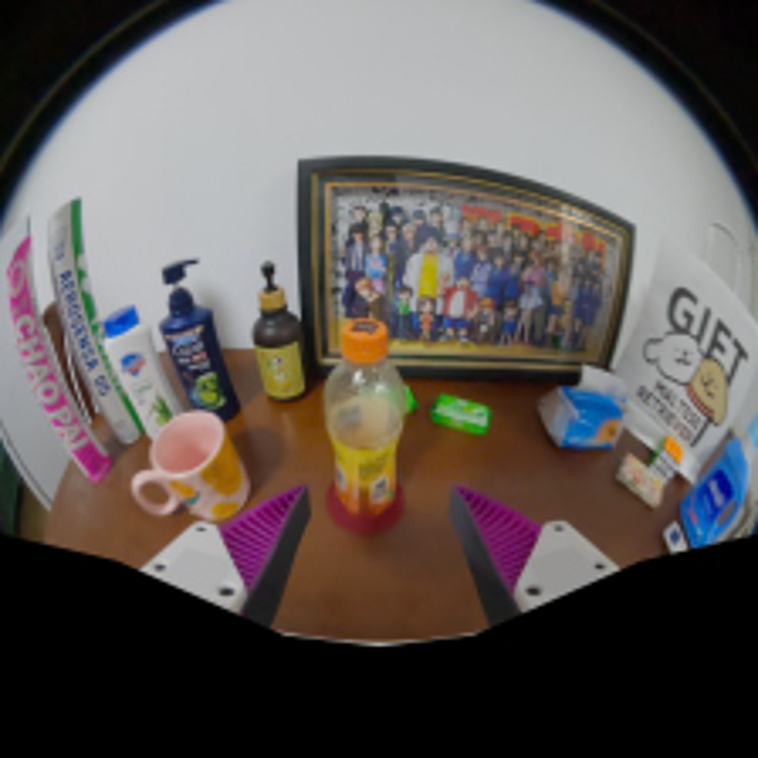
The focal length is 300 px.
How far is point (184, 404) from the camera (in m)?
0.430
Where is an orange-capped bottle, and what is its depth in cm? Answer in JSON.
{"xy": [363, 397], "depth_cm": 20.1}
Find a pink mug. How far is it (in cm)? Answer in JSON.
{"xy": [194, 455], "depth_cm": 31.0}
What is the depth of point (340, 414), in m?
0.208
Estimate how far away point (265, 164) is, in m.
0.375
